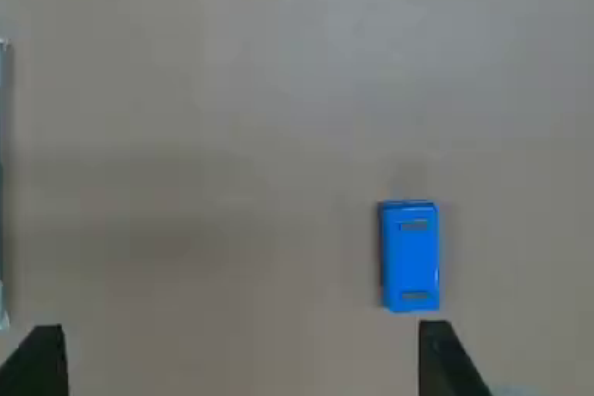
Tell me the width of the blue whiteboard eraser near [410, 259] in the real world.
0.057 m.
